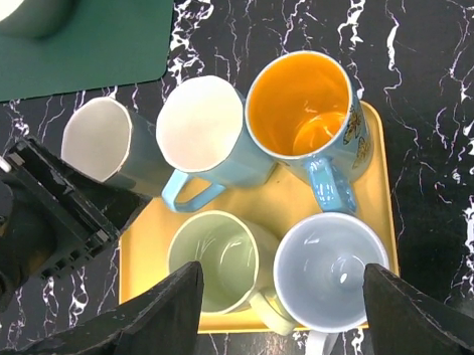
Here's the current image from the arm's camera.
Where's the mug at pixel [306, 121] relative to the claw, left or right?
right
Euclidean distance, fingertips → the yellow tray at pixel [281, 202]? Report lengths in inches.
approx. 10.3in
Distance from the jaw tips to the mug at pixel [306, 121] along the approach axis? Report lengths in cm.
approx. 24.8cm
